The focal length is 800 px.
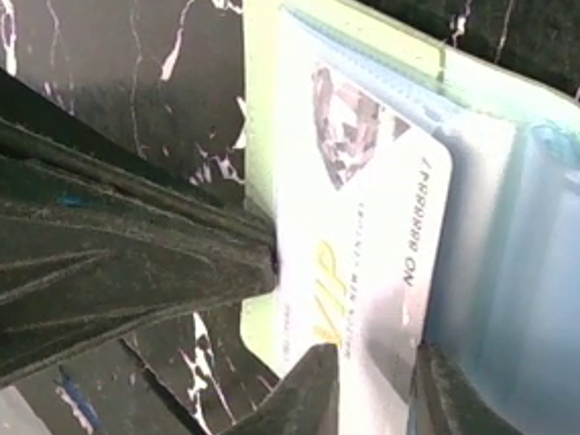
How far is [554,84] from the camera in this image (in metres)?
0.121

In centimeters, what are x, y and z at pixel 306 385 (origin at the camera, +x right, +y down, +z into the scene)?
(0.3, 2.5, 12.0)

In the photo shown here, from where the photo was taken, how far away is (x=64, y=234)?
171 millimetres

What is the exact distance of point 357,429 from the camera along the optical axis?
0.173 metres

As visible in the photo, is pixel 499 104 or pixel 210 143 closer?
pixel 499 104

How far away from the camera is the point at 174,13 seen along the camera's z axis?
0.206 m

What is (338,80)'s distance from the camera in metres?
0.145

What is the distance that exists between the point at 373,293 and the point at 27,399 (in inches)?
13.80

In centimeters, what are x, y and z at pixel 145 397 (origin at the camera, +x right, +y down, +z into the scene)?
(-5.6, 7.0, 31.6)

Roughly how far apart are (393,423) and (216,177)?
8.4cm

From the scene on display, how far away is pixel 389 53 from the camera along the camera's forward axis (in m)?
0.142

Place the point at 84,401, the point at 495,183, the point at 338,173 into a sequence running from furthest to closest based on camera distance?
the point at 84,401 > the point at 338,173 > the point at 495,183

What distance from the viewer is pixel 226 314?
0.760 ft

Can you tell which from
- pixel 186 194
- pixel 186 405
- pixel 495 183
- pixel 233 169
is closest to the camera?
pixel 495 183

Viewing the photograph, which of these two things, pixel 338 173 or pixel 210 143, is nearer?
pixel 338 173

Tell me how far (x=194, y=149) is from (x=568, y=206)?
0.124m

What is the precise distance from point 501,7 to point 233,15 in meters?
0.077

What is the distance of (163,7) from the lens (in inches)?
8.22

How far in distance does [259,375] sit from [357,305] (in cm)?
7.6

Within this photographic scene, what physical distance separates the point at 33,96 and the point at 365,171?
0.243ft

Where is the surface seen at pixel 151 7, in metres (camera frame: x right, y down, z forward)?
(-0.035, -0.054, 0.214)

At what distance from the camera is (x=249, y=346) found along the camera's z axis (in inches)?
8.43

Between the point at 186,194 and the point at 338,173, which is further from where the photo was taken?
the point at 186,194
